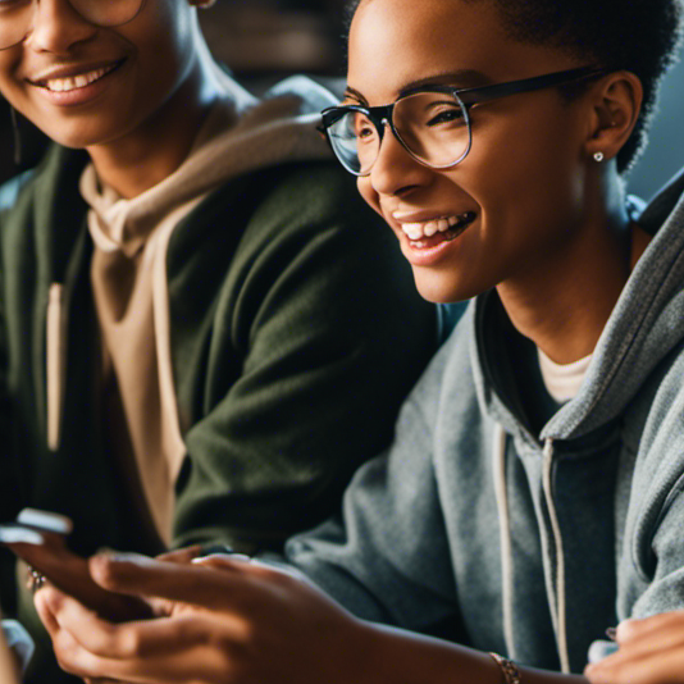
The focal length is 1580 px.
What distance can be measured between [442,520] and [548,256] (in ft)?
0.97

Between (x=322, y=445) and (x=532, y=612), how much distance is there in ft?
0.95

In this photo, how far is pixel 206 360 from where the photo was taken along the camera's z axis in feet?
5.42

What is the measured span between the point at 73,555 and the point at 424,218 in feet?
1.57

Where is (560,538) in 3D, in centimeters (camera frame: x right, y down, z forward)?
(18, 16, 129)

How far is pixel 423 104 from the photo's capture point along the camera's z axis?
1.24 m

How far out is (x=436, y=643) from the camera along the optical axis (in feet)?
3.16

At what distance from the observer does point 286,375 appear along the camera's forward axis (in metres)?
1.57

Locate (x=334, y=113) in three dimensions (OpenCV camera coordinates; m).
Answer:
(-0.01, -0.19, 1.29)

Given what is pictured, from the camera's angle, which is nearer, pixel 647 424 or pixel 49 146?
pixel 647 424

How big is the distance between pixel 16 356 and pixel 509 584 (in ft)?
2.45

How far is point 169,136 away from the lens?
1723mm

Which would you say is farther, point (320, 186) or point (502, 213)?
point (320, 186)

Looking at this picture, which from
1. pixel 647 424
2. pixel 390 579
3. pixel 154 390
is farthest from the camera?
pixel 154 390

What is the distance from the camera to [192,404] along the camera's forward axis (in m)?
1.66

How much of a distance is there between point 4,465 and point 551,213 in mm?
899

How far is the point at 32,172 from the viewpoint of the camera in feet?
6.32

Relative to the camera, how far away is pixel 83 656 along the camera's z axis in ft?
3.01

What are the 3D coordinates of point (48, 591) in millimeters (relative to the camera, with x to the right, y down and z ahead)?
(-170, 144, 932)

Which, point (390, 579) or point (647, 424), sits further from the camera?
point (390, 579)

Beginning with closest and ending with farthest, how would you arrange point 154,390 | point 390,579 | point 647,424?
point 647,424, point 390,579, point 154,390

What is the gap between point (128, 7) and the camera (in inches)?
63.6

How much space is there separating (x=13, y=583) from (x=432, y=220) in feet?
2.57
